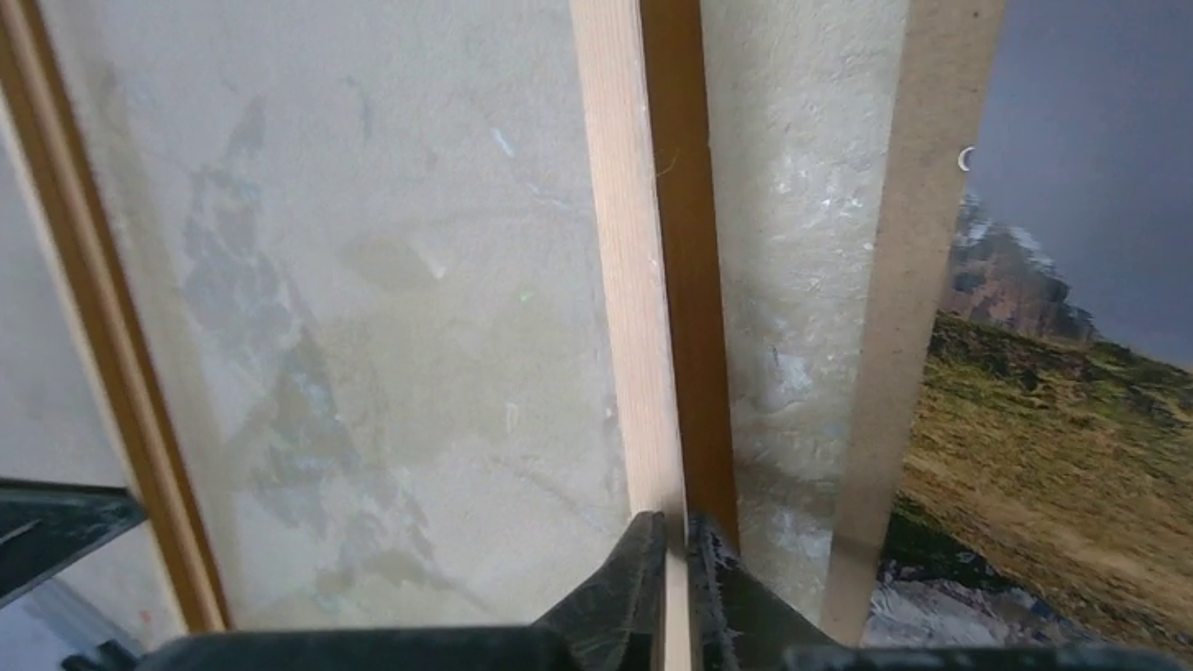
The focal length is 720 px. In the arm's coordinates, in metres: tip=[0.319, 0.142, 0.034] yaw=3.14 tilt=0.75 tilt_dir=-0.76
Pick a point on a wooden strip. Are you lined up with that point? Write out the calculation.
Wooden strip: at (30, 99)
Spot straight below the gripper: (729, 495)
Gap right in the picture ≈ -0.328 m
Gap up in the picture ≈ 0.099 m
Picture right, in the arm's axes = (cos(yaw), sin(yaw)) = (cos(3.14), sin(3.14)) = (-1.000, 0.002)
Picture up, in the arm's axes = (-sin(yaw), cos(yaw)) = (-0.002, -1.000)
Move = gap right × picture right + gap up × picture up = -0.328 × (-1.000, 0.002) + 0.099 × (-0.002, -1.000) = (0.328, -0.100) m
New position = tip + move = (0.319, 0.142) + (0.328, -0.100) = (0.647, 0.042) m
Distance to move = √(0.328² + (-0.100)²) = 0.343 m
Lined up (within 0.02 m)? 0.343 ≥ 0.02, so no
